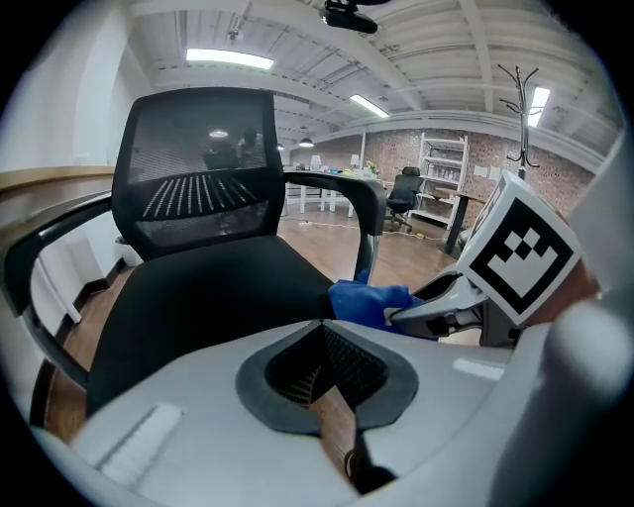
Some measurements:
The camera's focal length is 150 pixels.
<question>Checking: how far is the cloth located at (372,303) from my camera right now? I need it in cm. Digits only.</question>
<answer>18</answer>
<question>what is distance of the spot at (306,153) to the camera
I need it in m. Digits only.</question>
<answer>4.95</answer>
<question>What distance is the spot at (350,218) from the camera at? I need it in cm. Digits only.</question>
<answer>265</answer>
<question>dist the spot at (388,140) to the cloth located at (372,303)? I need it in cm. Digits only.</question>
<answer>515</answer>
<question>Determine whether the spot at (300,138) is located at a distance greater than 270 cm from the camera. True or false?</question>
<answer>true</answer>
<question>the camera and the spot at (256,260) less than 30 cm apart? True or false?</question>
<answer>false</answer>
